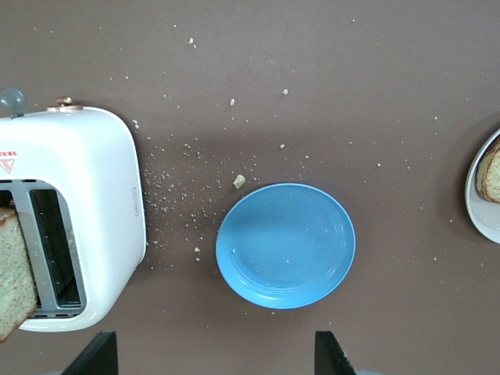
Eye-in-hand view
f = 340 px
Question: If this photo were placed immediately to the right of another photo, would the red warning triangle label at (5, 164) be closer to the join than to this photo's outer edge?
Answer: Yes.

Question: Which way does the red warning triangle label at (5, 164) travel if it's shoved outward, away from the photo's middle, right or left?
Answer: Left.

